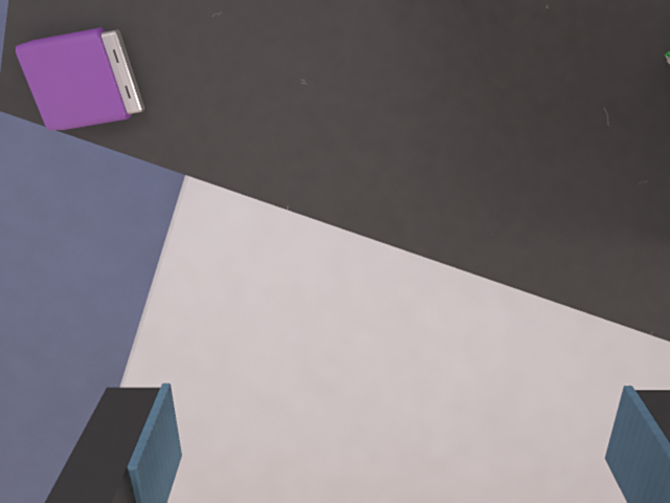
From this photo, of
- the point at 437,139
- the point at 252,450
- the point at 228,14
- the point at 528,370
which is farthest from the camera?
the point at 252,450

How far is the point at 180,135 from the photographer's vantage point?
0.269 metres

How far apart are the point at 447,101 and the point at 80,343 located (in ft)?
4.585

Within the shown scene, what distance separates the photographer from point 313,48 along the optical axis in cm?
25.1

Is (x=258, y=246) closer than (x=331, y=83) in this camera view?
No

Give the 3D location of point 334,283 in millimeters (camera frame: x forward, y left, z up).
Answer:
(306, 0, -16)

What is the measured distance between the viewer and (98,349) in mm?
1467

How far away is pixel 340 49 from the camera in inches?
9.88

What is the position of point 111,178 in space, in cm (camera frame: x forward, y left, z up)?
(125.5, 46.3, 15.1)

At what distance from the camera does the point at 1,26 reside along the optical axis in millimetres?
1112

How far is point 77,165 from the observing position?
1240mm

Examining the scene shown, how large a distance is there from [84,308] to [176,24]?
4.246 feet

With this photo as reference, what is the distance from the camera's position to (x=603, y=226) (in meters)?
0.290

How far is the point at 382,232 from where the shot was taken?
11.47 inches

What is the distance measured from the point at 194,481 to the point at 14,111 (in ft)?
0.780

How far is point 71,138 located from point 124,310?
416 millimetres

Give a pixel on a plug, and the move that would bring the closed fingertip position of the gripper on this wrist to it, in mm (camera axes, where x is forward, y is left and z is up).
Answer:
(81, 79), offset (124, 116, 105)

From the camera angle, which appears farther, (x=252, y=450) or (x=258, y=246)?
(x=252, y=450)
